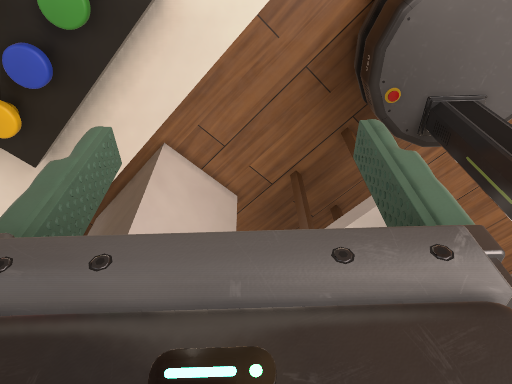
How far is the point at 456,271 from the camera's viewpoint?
0.07 metres

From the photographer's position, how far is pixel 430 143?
1.16 meters

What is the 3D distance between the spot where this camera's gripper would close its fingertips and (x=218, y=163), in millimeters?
1326

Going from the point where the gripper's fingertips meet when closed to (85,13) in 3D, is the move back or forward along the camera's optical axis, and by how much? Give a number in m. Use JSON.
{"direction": "forward", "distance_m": 0.244}

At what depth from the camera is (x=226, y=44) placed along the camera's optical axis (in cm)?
49.5

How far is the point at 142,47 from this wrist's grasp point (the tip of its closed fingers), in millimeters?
410

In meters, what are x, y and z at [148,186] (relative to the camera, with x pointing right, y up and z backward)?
(-0.362, 0.019, -1.168)

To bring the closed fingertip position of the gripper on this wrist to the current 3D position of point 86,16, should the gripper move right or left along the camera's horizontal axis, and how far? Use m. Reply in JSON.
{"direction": "left", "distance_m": 0.191}

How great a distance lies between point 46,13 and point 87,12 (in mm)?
47

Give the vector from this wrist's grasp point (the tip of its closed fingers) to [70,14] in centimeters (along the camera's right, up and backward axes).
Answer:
(-20.8, 18.5, -24.4)

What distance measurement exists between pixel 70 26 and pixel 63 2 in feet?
0.08

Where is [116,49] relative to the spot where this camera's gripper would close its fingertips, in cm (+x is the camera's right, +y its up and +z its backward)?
(-17.8, 16.7, -30.1)

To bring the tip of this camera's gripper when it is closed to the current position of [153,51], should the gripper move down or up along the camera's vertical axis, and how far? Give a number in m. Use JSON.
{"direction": "up", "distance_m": 0.179}

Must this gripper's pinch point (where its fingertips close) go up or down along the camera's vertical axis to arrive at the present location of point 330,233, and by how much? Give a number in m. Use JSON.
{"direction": "down", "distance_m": 0.033}

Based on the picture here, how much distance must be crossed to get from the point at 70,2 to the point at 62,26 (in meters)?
0.03

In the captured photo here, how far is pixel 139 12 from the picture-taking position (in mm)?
437

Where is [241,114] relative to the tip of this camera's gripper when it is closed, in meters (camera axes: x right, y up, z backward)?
(-0.048, 0.278, -1.185)

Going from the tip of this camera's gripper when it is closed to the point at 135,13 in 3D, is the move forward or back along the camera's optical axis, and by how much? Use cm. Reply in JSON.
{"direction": "forward", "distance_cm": 27.6}

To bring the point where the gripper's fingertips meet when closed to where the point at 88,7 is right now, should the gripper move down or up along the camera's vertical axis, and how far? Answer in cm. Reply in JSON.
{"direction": "up", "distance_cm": 19.4}

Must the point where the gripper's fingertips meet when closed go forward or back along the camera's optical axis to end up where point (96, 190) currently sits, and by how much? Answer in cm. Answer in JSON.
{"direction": "back", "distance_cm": 2.4}
